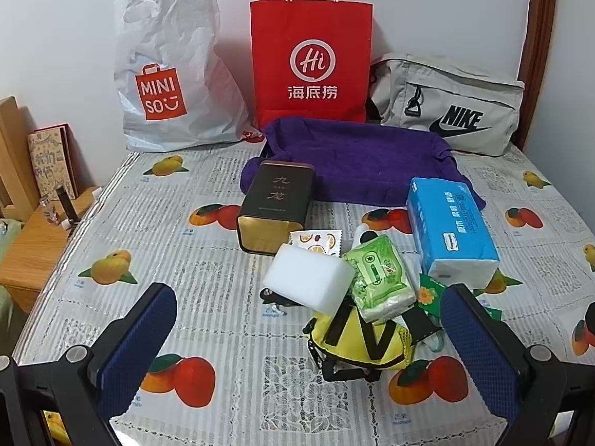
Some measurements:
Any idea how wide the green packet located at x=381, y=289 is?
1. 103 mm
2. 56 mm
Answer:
2
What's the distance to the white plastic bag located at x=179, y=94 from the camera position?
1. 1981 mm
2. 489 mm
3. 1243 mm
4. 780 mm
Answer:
2
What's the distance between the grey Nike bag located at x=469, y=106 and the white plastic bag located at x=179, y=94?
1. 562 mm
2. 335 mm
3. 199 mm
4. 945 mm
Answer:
1
